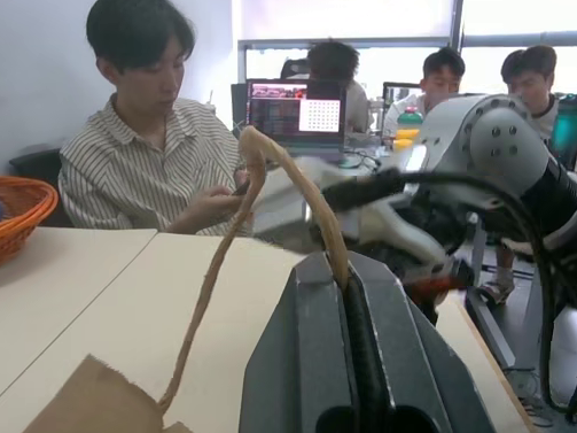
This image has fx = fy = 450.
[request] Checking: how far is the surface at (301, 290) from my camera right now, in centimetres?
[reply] 7.7 cm.
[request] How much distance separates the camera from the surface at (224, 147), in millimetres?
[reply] 1022 mm.
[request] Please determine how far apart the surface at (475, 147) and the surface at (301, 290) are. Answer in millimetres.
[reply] 225 mm.
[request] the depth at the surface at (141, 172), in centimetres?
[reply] 92.8 cm.
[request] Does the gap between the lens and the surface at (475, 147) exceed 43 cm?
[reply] No.
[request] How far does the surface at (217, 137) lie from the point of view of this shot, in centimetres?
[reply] 100.8 cm.
